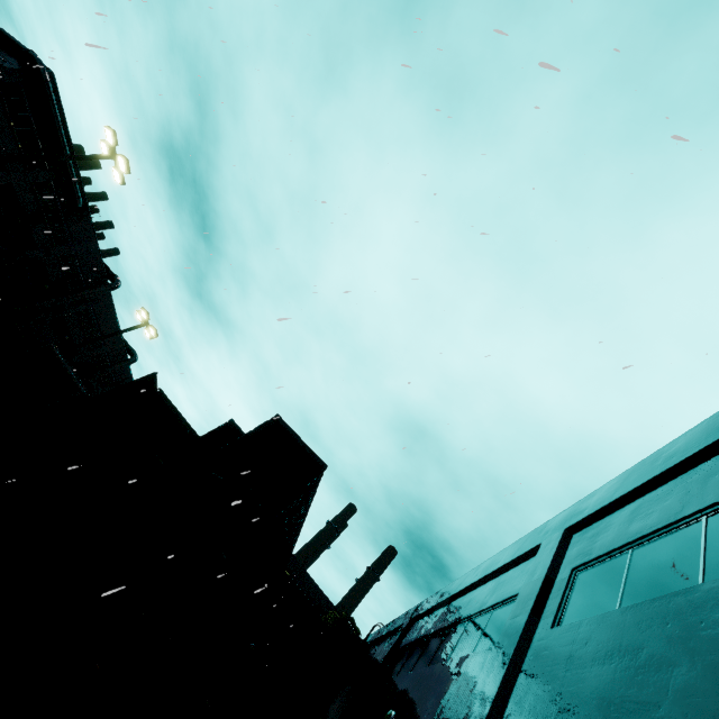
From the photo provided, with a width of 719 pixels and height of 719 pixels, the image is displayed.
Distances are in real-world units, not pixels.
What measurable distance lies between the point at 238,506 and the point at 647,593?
27.0 feet

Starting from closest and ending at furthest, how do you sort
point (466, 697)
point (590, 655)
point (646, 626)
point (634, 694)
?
point (634, 694) < point (646, 626) < point (590, 655) < point (466, 697)

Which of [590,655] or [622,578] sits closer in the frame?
[590,655]

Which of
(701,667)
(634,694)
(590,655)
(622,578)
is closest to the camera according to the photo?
(701,667)

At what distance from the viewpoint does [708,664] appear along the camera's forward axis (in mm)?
3781

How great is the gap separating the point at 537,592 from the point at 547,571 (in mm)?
597

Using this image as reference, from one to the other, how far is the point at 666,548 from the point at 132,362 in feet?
205

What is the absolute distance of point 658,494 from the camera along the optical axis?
6910 millimetres

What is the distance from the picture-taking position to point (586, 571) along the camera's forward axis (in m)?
7.39

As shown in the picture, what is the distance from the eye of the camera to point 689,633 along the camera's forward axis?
13.9ft

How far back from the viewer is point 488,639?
897 centimetres

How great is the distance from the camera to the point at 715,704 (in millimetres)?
3449

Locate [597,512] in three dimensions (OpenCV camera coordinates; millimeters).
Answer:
(5406, 3489, 8180)

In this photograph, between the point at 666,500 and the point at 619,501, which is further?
the point at 619,501

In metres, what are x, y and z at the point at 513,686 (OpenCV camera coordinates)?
(2.74, 5.80, 6.37)

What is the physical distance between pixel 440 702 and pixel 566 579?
4.23m

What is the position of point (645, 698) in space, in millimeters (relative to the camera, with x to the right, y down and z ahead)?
(3265, 3868, 4105)

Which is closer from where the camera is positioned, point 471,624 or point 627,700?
point 627,700

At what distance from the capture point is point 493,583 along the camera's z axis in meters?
11.1

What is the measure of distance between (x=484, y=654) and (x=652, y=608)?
4777 millimetres

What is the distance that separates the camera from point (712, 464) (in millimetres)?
6172

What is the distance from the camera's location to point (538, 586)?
25.7ft

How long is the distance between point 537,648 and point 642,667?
105 inches
